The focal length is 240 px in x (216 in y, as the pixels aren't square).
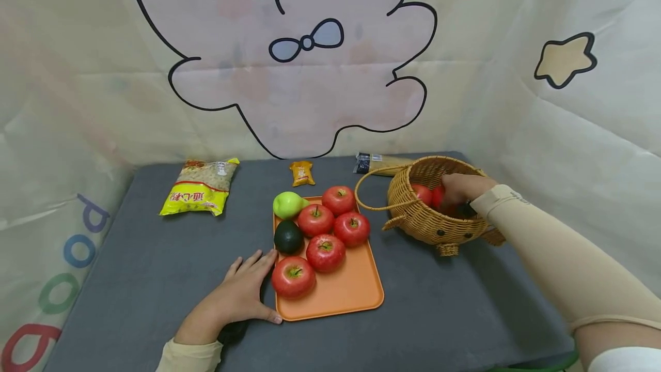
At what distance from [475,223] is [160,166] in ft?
2.77

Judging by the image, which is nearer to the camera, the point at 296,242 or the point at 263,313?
the point at 263,313

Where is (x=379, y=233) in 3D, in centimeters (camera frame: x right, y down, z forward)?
(13.3, 12.6, 60.7)

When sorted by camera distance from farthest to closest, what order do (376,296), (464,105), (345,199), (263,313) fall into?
(464,105)
(345,199)
(376,296)
(263,313)

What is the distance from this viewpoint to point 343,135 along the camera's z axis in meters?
0.72

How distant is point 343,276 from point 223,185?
0.40 meters

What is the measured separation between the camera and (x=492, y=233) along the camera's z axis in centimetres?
52.5

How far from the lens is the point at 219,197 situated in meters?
0.60

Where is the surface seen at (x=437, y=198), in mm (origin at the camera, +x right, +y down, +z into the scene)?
(275, 30, 597)

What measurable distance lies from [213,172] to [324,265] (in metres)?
0.39

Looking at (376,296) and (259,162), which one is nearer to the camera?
(376,296)

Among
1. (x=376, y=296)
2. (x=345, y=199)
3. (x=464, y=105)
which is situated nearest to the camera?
(x=376, y=296)

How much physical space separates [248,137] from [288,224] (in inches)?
12.27

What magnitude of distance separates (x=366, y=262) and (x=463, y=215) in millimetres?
238

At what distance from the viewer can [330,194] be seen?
579 millimetres

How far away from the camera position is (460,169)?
603 mm

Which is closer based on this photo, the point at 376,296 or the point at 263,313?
the point at 263,313

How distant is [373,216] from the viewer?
630 mm

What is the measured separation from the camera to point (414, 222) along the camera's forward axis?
1.703 ft

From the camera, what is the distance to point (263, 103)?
2.013 ft

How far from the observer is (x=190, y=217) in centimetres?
59.2

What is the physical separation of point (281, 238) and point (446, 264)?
384 millimetres

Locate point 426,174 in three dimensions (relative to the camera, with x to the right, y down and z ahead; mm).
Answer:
(277, -42, 671)
